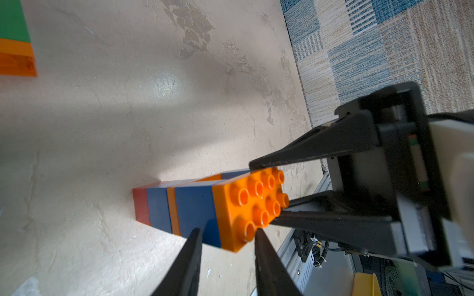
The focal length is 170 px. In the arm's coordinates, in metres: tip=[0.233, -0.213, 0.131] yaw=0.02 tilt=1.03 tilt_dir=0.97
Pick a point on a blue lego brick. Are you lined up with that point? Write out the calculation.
Blue lego brick: pixel (195, 199)
Going straight down, the gripper lands at: (229, 237)
Gap right in the picture ≈ -0.016 m
Gap up in the picture ≈ 0.019 m
Picture right, in the arm's axes = (cos(yaw), sin(yaw)) = (cos(0.02), sin(0.02)) = (1.000, 0.020)
Picture up, in the arm's axes = (-sin(yaw), cos(yaw)) = (-0.020, 1.000)
Move = gap right · picture right + gap up · picture up = -0.016 · (1.000, 0.020) + 0.019 · (-0.020, 1.000) = (-0.016, 0.019) m
New position = tip + move = (0.233, -0.213) + (-0.016, 0.019) = (0.217, -0.194) m
Distance to move = √((-0.016)² + 0.019²) = 0.025 m
Lined up (within 0.02 m)? 0.025 ≥ 0.02, so no
